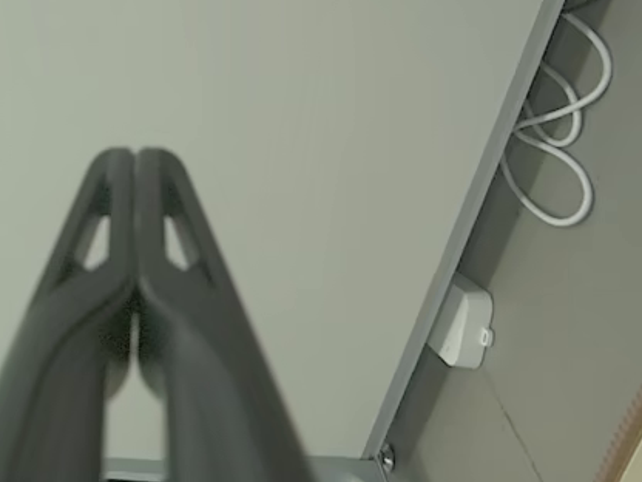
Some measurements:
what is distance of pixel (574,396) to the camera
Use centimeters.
81.2 cm
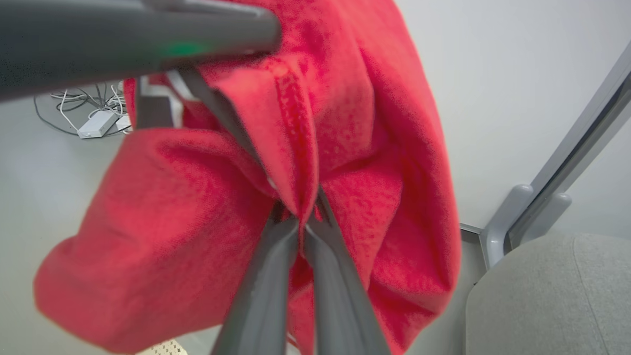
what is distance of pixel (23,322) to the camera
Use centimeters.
48.2 cm
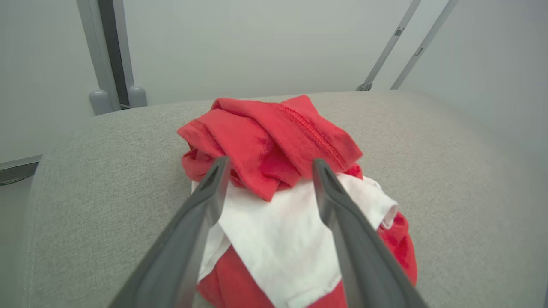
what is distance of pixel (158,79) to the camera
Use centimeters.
54.0 cm
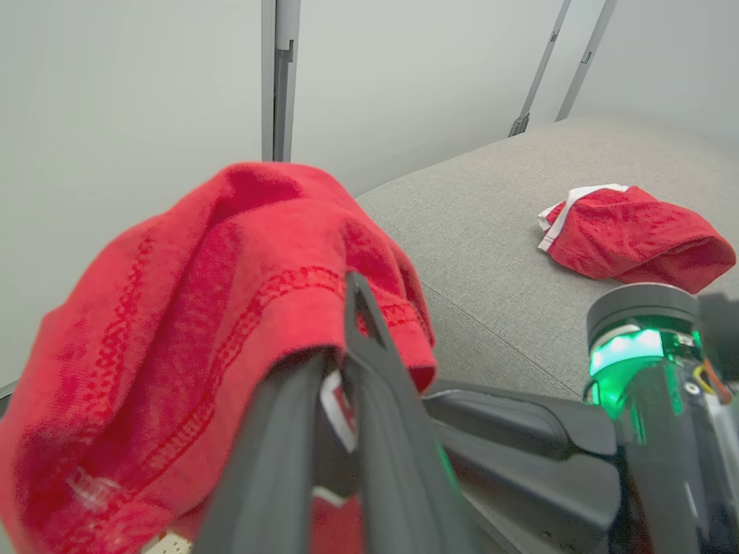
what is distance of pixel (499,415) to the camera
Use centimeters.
12.3 cm
